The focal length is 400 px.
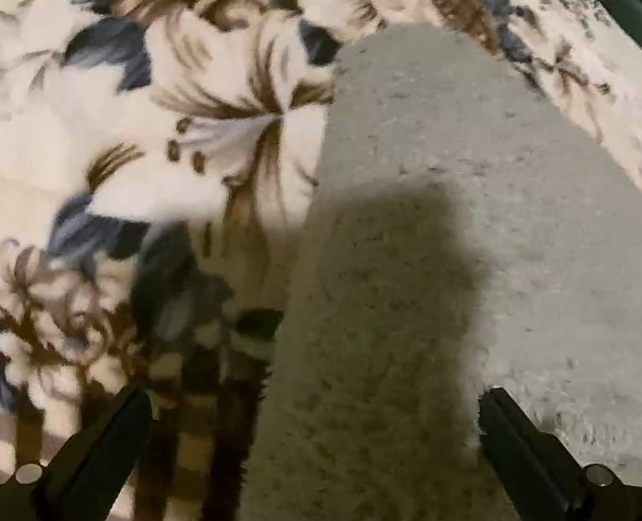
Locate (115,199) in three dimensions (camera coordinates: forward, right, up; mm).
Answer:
(159, -91, 28)

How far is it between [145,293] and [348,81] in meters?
0.145

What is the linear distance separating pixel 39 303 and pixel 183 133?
102 mm

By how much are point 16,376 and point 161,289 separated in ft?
0.262

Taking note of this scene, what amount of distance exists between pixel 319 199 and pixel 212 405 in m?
0.103

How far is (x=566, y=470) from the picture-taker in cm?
6.7

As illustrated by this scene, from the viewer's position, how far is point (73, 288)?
0.479ft

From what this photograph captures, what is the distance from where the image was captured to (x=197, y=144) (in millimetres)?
174

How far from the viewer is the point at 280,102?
0.189 meters

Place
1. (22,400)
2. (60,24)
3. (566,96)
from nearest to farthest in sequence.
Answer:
(22,400)
(60,24)
(566,96)

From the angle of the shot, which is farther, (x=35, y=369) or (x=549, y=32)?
(x=549, y=32)

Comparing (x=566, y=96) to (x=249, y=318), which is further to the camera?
(x=566, y=96)

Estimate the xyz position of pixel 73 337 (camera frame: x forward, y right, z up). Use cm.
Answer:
(14.3, -10.5, -3.2)

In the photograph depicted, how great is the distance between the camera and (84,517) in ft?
0.197

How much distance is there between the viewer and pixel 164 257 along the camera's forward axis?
161 mm

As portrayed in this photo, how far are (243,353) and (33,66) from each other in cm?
18.7

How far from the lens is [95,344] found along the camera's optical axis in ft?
0.477

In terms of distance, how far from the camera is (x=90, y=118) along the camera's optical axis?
0.159 metres

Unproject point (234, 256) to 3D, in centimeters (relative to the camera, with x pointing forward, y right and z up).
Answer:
(17.1, -3.7, 0.2)

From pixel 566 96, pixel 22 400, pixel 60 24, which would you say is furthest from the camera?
pixel 566 96

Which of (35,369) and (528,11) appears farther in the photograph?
(528,11)

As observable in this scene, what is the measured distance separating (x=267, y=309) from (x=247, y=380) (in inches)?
1.27

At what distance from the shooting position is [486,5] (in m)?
0.257
